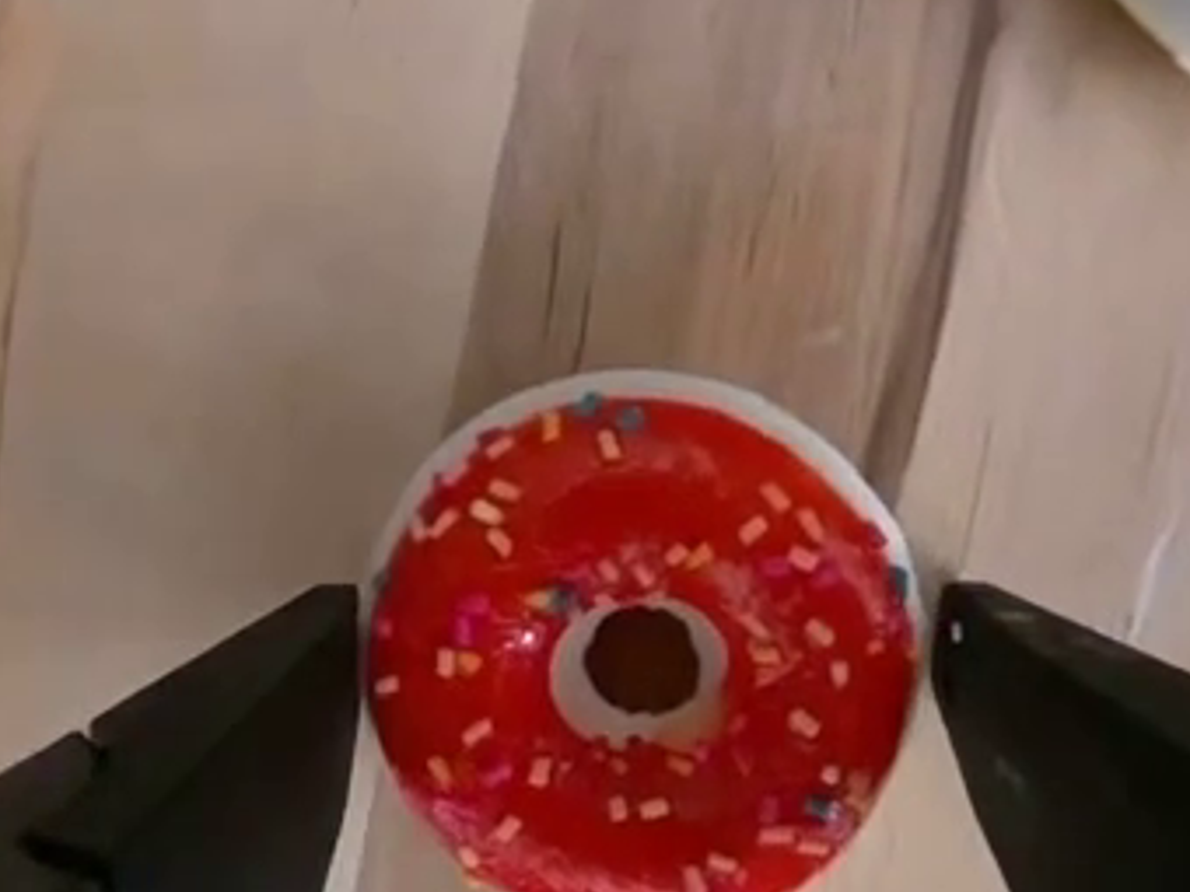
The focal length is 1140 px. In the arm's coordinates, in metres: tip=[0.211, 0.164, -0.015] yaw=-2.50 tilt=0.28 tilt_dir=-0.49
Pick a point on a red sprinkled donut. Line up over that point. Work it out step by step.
Red sprinkled donut: at (642, 659)
Where the gripper would land: (659, 627)
Offset right in the image ≈ -0.001 m
Offset up in the image ≈ -0.001 m
Image right, in the arm's axes = (cos(yaw), sin(yaw)) = (cos(-2.50), sin(-2.50)) = (-0.801, -0.598)
Image up, in the arm's axes = (-sin(yaw), cos(yaw)) = (0.598, -0.801)
Move = offset right * image right + offset up * image up = -0.001 * (-0.801, -0.598) + (-0.001) * (0.598, -0.801) = (0.000, 0.001) m
New position = tip + move = (0.211, 0.164) + (0.000, 0.001) = (0.211, 0.165) m
Length of the move = sqrt(0.000^2 + 0.001^2) = 0.001 m
Already lined up (within 0.02 m)? 0.001 < 0.02, so yes
